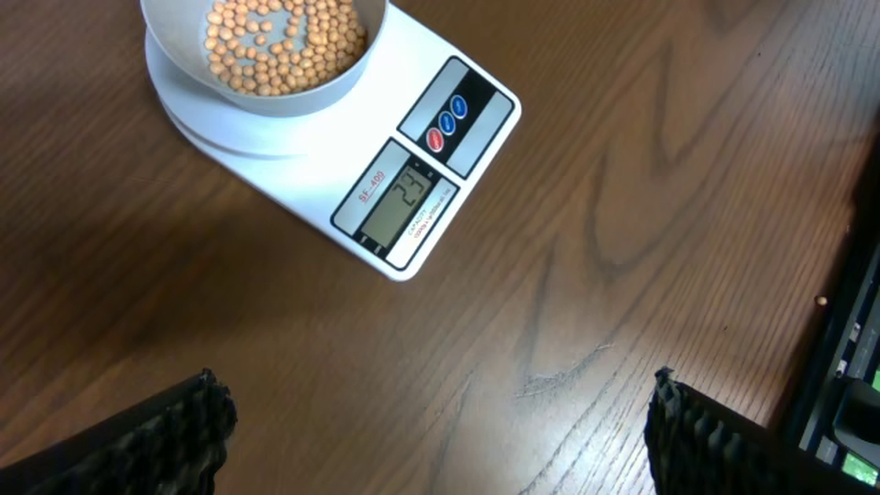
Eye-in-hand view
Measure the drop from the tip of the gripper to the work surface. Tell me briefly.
The drop is 7.5 inches.
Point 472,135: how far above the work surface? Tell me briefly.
Its height is 0.7 inches.
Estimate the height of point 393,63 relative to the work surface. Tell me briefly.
It's 1.0 inches up.
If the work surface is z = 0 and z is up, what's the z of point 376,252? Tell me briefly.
It's 0.7 inches up.
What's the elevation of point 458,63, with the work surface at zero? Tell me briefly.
It's 0.9 inches up.
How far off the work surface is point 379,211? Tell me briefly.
Its height is 0.8 inches.
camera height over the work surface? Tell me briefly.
It's 11.4 inches up.
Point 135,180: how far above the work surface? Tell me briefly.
Its height is 0.0 inches.
